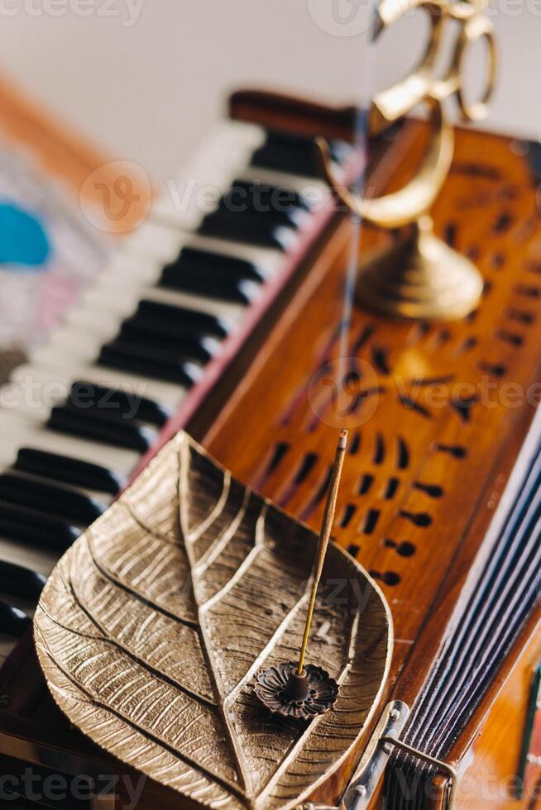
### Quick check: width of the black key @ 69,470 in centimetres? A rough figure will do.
1 cm

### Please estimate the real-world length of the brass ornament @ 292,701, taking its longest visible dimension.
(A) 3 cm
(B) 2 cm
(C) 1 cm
A

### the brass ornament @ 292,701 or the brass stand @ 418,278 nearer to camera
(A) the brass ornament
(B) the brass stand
A

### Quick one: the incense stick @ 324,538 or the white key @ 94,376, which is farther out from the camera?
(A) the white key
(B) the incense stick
A

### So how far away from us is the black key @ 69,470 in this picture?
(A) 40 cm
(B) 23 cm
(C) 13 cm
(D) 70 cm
D

